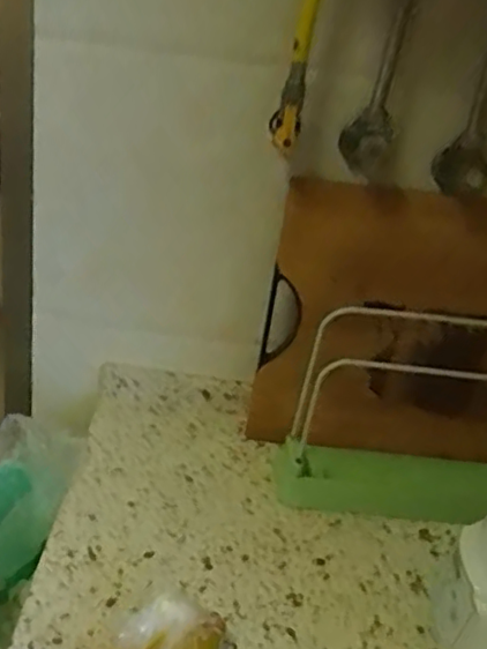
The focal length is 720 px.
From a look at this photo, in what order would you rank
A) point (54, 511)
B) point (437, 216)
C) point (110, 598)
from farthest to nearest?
point (437, 216), point (54, 511), point (110, 598)

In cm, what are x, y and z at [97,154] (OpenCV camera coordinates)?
(-17.8, -20.2, 89.5)

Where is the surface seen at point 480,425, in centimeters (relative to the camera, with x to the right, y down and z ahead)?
(24.8, 11.0, 79.4)

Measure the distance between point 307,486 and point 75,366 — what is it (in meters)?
0.327

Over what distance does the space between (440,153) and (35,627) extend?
1.882 ft

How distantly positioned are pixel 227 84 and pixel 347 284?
242 millimetres

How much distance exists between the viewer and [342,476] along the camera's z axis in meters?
0.776

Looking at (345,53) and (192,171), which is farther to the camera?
(192,171)

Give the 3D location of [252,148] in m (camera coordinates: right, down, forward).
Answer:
(0.006, -0.177, 0.787)

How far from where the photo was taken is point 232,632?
58.3cm

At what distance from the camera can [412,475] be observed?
0.813 meters

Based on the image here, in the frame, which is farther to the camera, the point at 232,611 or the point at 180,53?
the point at 180,53

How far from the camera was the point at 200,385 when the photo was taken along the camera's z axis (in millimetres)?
876

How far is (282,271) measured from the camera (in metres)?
0.808

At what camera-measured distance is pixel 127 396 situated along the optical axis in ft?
2.901

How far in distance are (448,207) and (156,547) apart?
441 mm

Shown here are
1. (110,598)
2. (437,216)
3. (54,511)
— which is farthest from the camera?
(437,216)

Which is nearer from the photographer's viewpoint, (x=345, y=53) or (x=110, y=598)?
(x=110, y=598)

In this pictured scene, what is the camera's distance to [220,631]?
560mm

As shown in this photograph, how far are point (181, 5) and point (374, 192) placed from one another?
0.922ft

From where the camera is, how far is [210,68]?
81.3cm

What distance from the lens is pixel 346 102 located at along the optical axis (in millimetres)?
767

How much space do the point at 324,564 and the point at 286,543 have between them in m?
0.041
